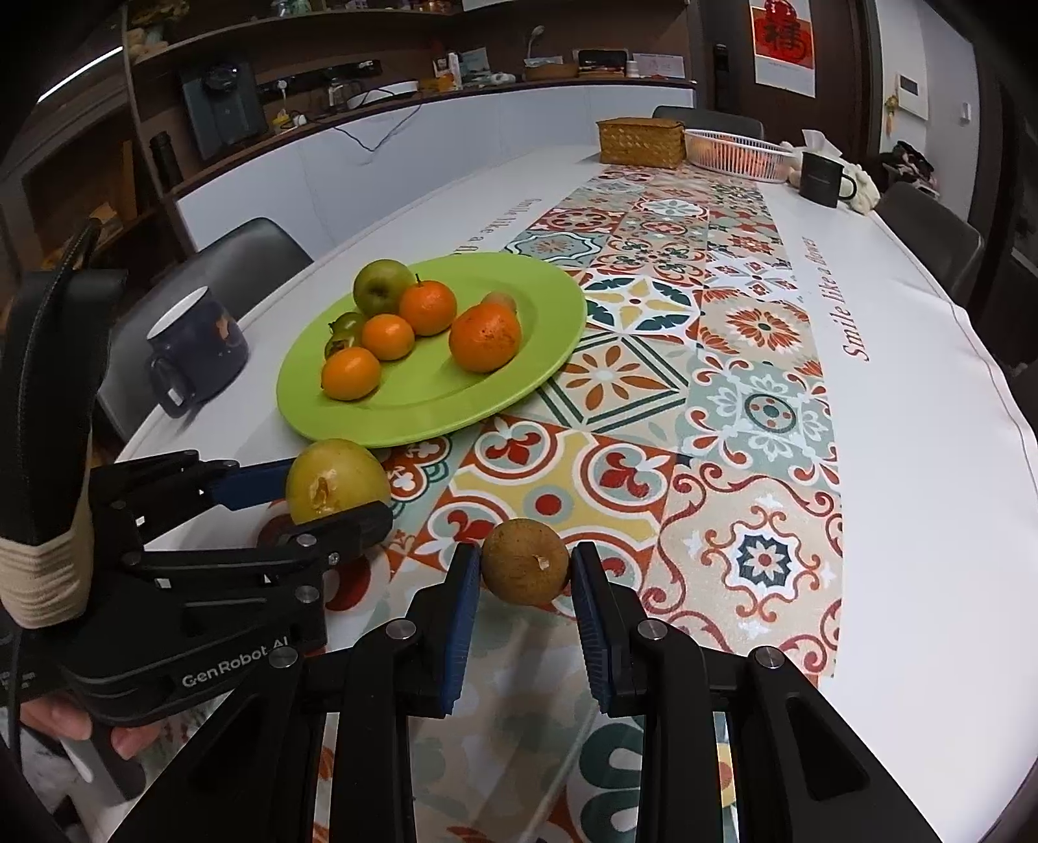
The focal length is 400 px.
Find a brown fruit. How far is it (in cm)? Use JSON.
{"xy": [524, 566], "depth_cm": 11.3}
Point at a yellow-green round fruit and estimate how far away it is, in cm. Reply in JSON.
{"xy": [337, 475], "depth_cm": 14.8}
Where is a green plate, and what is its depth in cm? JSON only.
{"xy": [427, 396], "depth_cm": 22.9}
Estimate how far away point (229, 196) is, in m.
0.62
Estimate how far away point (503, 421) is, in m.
0.21
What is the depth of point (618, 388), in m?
0.22
